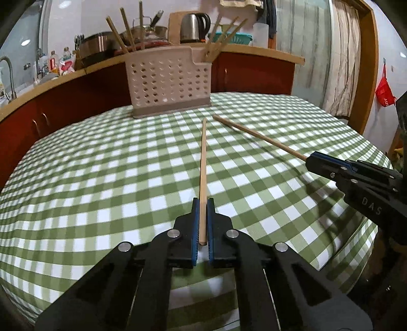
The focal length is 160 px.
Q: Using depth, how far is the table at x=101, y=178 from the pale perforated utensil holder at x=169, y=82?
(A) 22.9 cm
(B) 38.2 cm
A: (A)
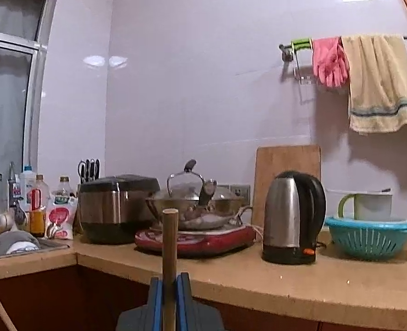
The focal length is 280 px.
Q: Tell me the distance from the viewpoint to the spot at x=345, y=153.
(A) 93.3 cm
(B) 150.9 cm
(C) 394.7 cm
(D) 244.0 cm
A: (A)
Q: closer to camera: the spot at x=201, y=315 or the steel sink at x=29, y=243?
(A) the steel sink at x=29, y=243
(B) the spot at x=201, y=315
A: (B)
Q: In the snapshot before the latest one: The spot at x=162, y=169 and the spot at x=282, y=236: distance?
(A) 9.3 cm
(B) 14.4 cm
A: (B)
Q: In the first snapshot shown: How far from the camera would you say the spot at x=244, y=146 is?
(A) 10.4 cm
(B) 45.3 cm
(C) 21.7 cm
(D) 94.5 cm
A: (C)
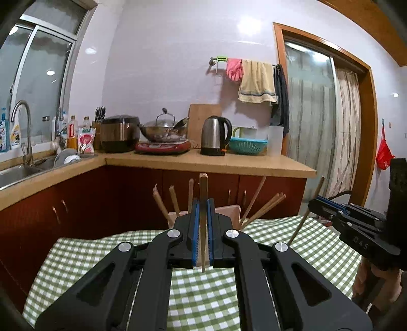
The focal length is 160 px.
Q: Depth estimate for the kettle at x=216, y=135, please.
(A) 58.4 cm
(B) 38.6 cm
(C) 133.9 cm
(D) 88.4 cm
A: (D)
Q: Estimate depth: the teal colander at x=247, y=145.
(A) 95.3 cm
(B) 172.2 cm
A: (A)
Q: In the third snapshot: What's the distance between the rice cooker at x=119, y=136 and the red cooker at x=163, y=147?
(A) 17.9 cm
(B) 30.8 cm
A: (B)
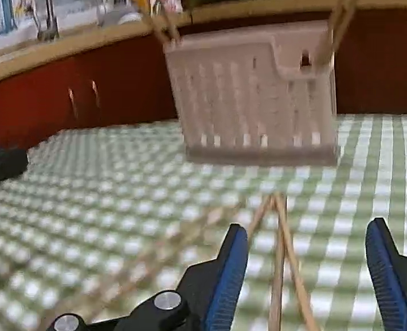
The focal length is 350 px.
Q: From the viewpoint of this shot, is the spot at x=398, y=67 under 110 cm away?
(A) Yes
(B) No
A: (A)
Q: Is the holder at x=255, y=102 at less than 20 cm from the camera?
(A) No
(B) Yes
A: (A)
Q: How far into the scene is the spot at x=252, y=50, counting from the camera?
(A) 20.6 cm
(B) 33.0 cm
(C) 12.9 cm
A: (B)
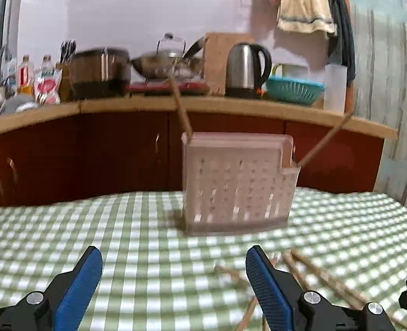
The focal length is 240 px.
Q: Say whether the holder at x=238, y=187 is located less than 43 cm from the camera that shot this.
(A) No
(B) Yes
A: (B)
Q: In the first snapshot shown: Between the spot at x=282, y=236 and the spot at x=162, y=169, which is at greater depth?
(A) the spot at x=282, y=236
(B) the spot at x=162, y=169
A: (B)
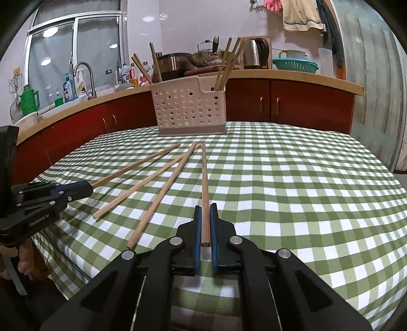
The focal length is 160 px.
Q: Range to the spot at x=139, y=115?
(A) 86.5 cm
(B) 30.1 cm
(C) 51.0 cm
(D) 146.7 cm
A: (A)
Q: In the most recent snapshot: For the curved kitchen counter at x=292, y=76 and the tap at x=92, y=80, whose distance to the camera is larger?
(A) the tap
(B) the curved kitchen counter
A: (A)
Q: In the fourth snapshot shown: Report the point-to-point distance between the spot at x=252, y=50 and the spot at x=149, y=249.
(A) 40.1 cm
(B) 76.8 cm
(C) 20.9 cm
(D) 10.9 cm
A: (C)
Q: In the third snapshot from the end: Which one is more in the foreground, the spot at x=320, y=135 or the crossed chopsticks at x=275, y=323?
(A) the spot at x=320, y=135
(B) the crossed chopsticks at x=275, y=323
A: (B)
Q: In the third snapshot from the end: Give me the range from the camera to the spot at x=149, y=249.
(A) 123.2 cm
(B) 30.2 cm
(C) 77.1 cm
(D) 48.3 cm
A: (B)
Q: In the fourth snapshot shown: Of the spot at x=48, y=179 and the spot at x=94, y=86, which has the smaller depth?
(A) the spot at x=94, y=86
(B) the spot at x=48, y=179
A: (B)
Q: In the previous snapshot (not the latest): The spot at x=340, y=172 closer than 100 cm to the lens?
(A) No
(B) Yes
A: (B)
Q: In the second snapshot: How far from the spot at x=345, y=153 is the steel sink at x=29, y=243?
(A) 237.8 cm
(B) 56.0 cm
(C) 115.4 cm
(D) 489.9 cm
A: (C)
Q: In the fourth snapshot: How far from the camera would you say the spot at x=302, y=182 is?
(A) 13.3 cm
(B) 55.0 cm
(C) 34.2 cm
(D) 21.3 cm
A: (C)
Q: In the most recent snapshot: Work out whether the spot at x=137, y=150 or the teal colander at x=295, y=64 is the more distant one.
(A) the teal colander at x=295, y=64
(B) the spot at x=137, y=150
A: (A)
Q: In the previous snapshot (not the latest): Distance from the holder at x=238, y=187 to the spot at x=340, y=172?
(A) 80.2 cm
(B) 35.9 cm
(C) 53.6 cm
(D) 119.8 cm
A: (C)
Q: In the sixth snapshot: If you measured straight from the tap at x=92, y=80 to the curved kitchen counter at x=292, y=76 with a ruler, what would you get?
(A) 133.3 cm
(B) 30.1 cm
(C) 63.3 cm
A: (A)
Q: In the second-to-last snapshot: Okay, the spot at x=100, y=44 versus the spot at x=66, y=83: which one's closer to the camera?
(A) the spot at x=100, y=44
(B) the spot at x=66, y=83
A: (B)
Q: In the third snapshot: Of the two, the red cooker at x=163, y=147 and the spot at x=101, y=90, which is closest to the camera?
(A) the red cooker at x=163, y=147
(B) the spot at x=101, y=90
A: (A)
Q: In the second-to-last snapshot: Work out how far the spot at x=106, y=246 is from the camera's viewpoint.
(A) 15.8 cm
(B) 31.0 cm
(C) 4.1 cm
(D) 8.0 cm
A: (B)
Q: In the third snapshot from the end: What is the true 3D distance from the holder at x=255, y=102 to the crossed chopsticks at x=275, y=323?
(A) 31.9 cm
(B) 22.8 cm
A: (B)
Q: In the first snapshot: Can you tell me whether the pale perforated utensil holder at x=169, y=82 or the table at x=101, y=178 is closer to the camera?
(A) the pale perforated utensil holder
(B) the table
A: (B)
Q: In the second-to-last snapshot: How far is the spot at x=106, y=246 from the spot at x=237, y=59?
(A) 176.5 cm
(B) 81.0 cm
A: (B)
